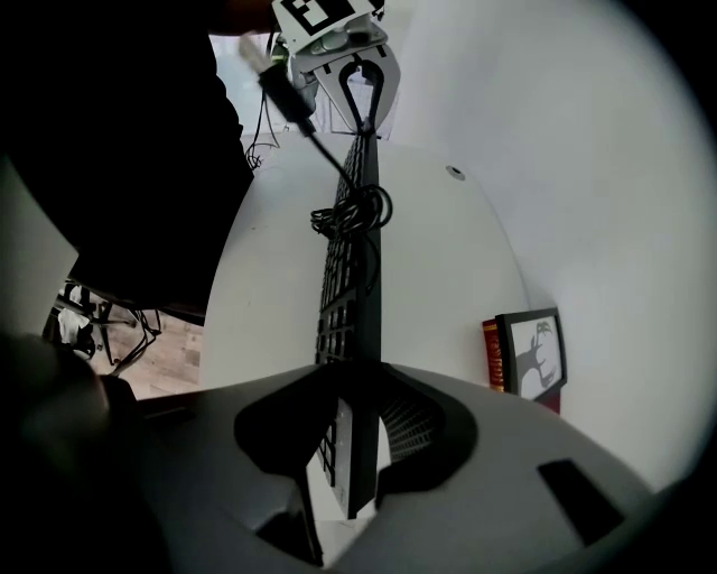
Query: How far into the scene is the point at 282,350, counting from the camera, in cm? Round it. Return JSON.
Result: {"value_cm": 19}
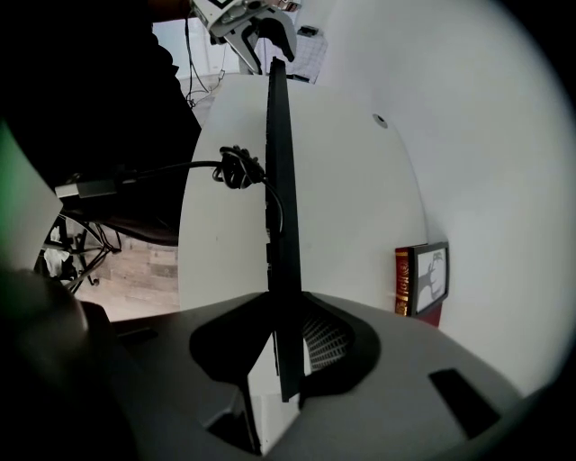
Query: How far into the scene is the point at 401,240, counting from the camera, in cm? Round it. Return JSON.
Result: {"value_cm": 27}
